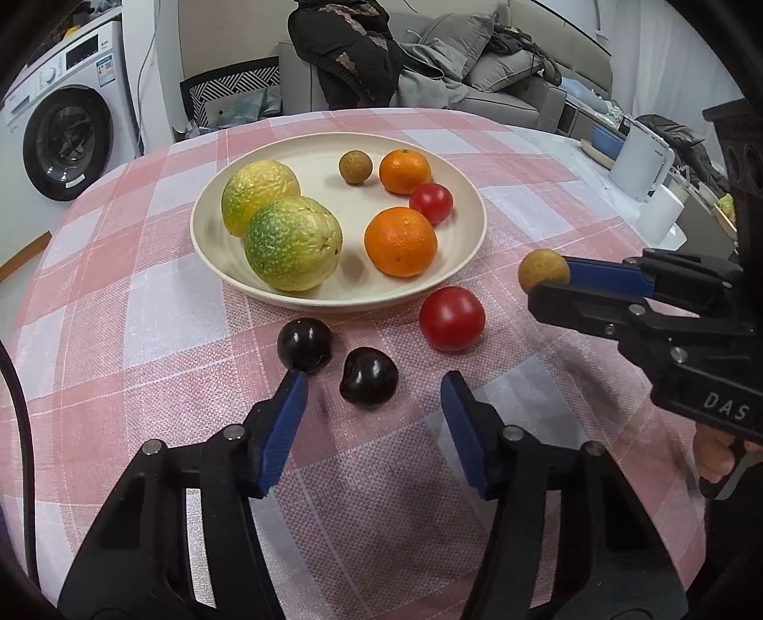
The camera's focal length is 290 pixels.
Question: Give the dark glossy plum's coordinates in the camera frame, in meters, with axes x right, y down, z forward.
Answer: (-0.002, 0.030, 0.111)

